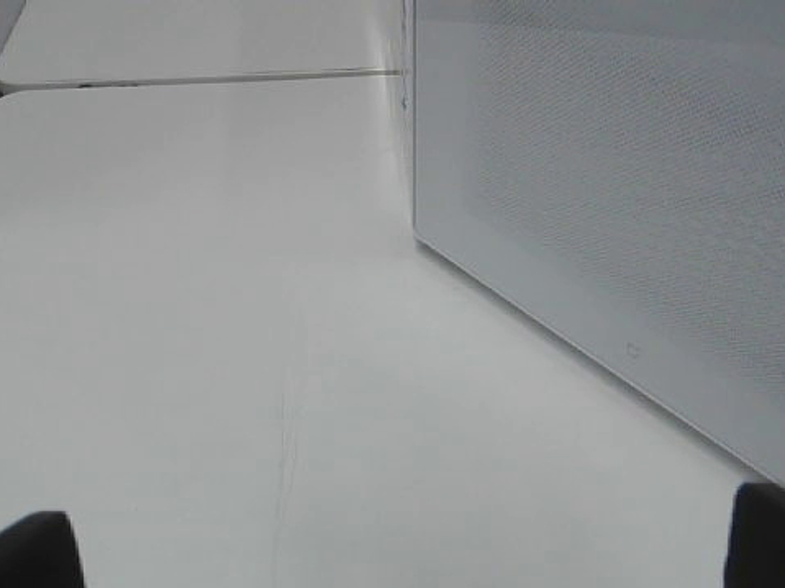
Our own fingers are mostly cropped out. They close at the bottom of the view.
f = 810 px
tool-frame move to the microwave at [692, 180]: Right 126 mm, then up 19 mm, then forward 253 mm.
